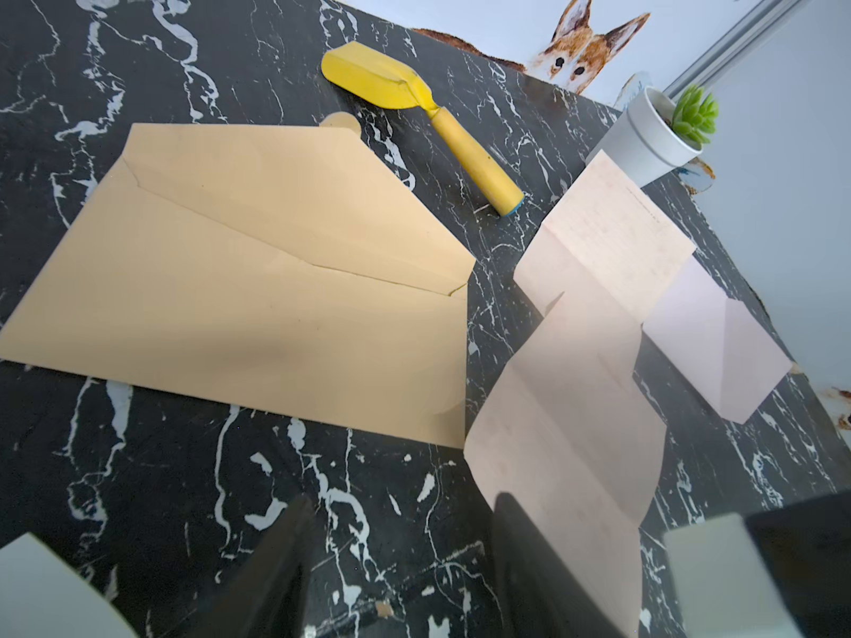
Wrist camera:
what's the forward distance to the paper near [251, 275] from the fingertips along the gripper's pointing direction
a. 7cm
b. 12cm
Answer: b
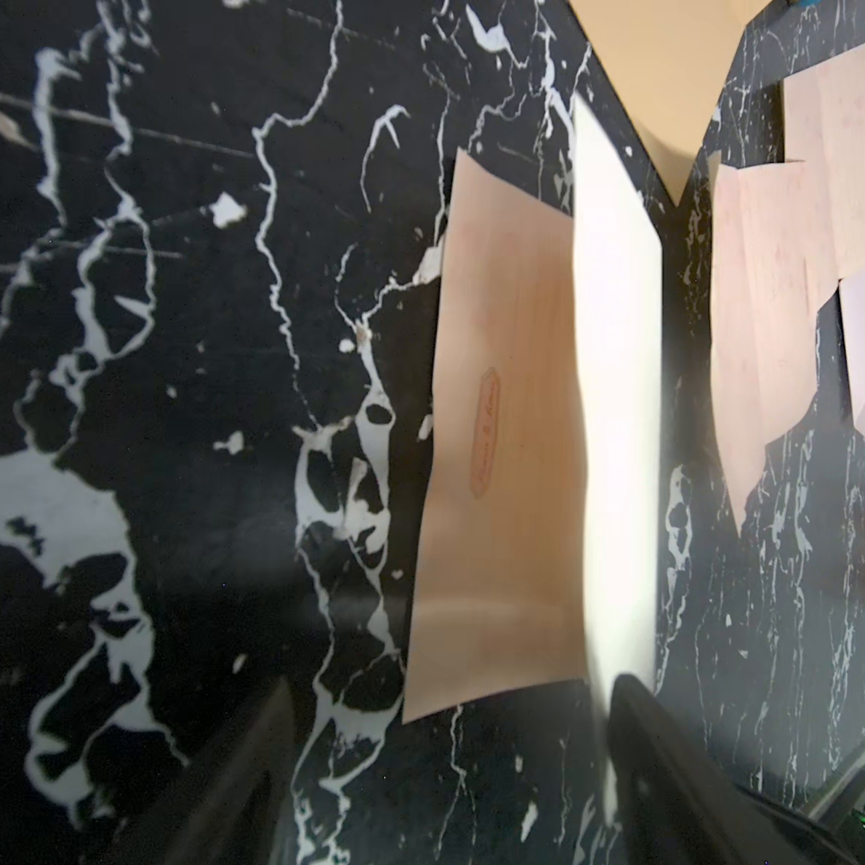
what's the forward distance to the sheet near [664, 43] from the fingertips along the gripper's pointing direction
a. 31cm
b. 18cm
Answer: b
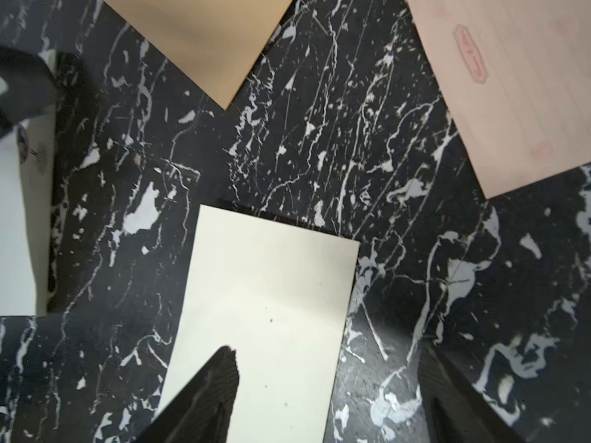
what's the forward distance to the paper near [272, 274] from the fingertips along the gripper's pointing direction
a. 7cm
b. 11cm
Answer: a
